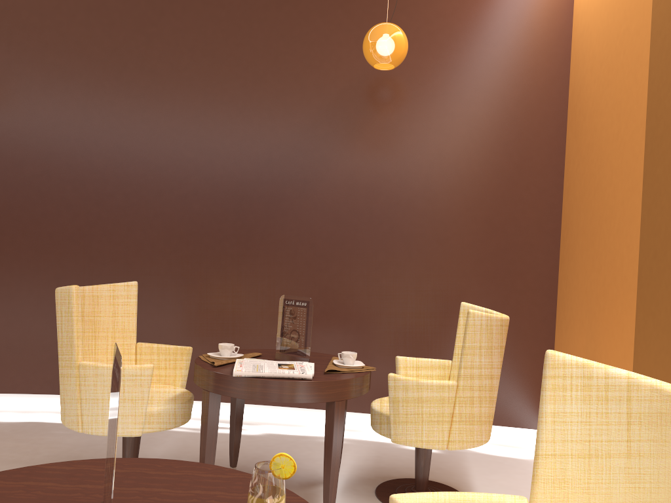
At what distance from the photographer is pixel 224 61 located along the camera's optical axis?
441 cm

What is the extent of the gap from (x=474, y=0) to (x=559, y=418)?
377cm

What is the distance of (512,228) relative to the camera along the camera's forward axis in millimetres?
4223

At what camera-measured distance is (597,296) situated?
3.25 m

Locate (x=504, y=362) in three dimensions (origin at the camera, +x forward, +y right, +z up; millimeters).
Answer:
(4201, 1225, -803)

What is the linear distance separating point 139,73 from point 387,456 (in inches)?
129

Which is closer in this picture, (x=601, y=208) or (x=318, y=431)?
(x=601, y=208)

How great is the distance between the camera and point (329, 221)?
4361 mm

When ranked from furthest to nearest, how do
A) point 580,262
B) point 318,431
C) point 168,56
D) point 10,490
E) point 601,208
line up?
point 168,56 > point 318,431 > point 580,262 > point 601,208 > point 10,490

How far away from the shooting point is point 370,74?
437 centimetres

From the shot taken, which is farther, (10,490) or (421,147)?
(421,147)

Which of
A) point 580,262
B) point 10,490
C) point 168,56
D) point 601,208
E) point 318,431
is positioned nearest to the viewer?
point 10,490

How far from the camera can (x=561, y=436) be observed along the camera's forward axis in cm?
131

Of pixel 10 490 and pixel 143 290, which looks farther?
pixel 143 290

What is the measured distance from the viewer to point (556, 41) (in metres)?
4.22

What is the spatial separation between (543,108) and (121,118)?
311 centimetres

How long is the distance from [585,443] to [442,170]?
3.20 metres

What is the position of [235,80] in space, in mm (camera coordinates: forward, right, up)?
(4404, -757, 1294)

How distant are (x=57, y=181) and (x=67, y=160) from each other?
172 mm

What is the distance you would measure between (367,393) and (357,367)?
61.6 inches

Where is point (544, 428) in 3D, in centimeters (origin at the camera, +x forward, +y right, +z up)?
(133, 48, -41)

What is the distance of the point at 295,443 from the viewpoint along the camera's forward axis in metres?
3.81

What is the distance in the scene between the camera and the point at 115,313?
320 centimetres
